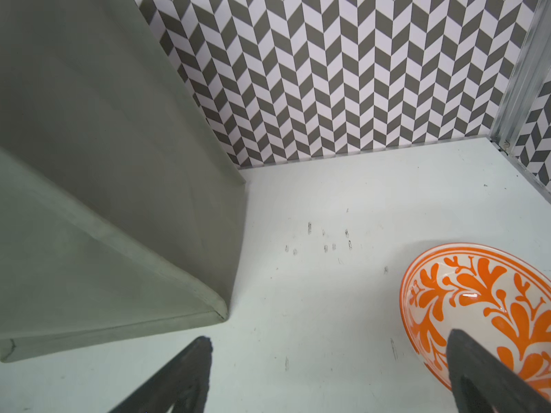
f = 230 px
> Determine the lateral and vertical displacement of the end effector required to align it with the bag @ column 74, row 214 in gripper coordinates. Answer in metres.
Left: 0.145 metres / up: 0.027 metres.
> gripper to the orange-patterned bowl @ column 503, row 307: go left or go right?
Right.
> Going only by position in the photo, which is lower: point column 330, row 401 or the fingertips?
Point column 330, row 401.
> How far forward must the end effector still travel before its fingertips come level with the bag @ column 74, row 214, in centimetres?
5.8 centimetres.
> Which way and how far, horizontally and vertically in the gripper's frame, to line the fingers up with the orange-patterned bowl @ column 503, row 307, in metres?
Right: 0.164 metres / down: 0.071 metres.
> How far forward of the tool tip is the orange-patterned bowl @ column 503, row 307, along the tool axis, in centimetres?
8.7 centimetres.
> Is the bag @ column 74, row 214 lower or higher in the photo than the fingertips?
Higher.
